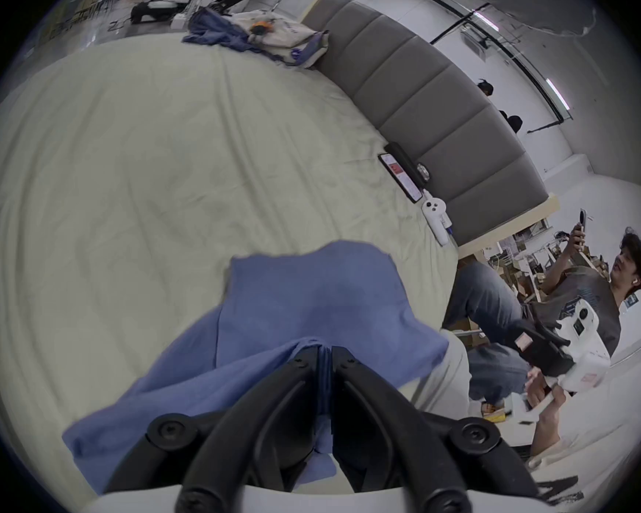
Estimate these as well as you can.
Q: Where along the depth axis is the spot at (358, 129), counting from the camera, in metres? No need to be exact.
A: 0.50 metres.
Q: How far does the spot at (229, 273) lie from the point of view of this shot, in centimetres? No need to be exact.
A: 18 centimetres.
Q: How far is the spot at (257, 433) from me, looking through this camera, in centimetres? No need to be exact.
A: 4 centimetres.
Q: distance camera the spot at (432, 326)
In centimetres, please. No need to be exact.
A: 33 centimetres.
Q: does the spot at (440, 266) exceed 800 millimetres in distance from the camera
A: No.
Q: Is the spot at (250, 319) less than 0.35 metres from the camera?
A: Yes.
